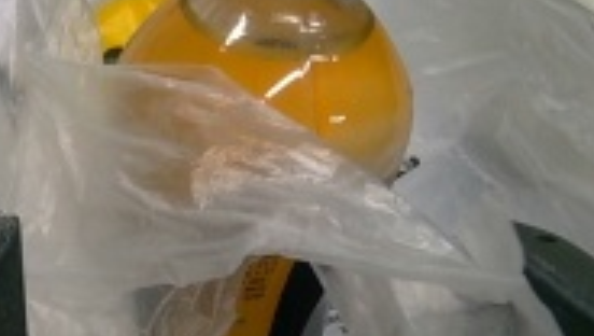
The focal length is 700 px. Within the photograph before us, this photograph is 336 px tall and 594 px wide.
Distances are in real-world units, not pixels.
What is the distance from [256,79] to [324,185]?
3.9 cm

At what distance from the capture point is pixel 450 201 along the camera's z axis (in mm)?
308

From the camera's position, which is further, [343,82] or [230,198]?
[343,82]

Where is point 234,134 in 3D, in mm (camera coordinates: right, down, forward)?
(-8, -4, 91)

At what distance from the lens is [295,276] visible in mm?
153

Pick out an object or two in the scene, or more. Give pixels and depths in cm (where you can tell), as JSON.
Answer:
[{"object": "clear plastic bag", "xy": [521, 127]}, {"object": "orange juice bottle", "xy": [279, 79], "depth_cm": 12.1}]

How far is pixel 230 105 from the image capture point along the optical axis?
93mm

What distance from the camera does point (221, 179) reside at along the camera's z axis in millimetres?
89

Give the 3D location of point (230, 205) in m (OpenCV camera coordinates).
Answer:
(-0.008, 0.005, 0.087)

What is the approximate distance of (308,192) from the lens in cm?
8.6

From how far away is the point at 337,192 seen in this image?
86mm

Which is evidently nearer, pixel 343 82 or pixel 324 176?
pixel 324 176

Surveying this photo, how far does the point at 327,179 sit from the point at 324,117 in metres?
0.04

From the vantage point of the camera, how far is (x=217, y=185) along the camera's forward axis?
3.49 inches

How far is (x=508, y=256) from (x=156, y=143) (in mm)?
47

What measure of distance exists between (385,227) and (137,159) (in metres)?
0.04

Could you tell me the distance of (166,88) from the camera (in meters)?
0.10
